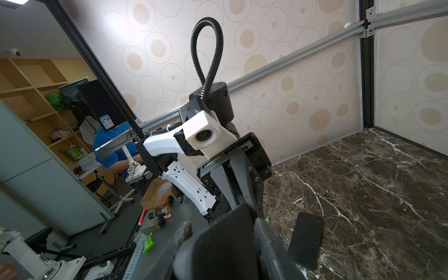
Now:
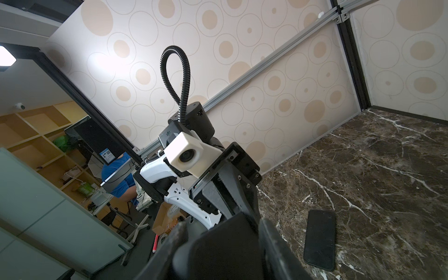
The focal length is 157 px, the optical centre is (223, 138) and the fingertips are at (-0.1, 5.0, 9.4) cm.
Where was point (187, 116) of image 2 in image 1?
[210, 95]
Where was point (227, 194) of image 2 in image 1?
[234, 182]
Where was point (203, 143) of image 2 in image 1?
[221, 126]
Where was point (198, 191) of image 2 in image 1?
[207, 172]
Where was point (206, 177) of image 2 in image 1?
[217, 160]
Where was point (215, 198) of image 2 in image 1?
[222, 183]
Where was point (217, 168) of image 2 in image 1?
[229, 154]
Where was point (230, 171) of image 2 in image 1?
[241, 160]
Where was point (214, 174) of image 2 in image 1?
[225, 159]
